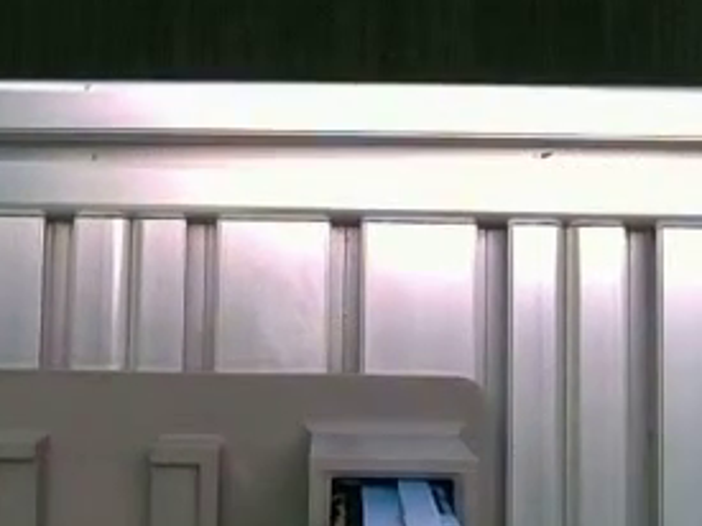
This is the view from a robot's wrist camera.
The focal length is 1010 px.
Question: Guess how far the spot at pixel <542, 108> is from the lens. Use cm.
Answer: 28 centimetres

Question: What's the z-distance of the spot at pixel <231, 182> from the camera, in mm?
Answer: 274 millimetres

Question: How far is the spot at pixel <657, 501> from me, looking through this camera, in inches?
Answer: 11 inches

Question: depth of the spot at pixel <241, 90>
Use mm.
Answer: 275 millimetres

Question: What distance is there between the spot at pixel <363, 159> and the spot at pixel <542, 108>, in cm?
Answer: 5 centimetres

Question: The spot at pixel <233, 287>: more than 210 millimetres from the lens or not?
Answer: yes

